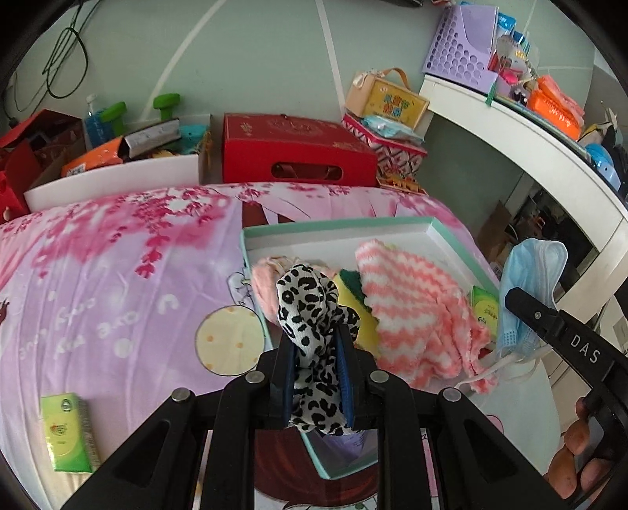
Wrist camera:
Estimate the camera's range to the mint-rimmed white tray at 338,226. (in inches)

11.3

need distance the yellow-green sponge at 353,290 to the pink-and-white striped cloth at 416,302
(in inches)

2.0

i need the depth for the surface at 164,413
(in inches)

2.1

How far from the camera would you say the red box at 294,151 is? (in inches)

16.7

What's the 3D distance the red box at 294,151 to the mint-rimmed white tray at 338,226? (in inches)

9.1

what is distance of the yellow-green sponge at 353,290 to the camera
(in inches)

6.4

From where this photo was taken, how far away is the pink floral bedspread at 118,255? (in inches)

8.2

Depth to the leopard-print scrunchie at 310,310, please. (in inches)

4.0

